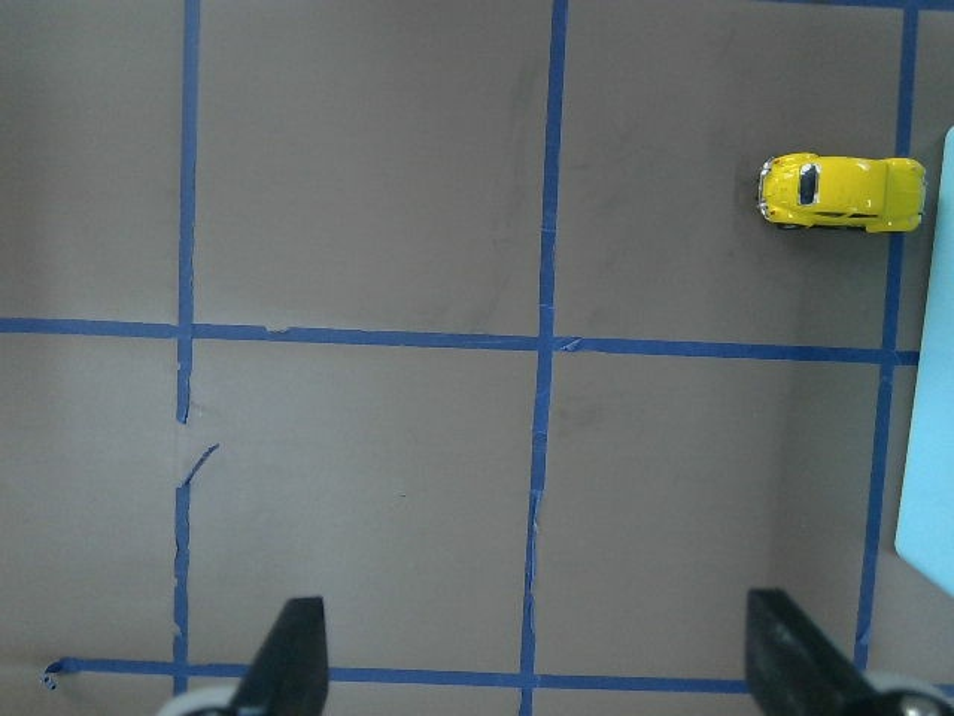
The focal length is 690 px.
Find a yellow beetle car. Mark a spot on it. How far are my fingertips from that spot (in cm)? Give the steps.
Where the fingertips would meet: at (532, 612), depth ≈ 16.0 cm
Yellow beetle car: at (807, 190), depth ≈ 43.2 cm
Ahead = object depth - fingertip depth = 43.2 - 16.0 = 27.2 cm
Right of the fingertips ≈ 19.1 cm
Down from the fingertips ≈ -16.3 cm
Total distance = √(ahead² + right² + down²) = √(27.2² + 19.1² + (-16.3)²) = 37.0 cm
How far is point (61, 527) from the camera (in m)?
0.480
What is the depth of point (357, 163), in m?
0.464
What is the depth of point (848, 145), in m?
0.467
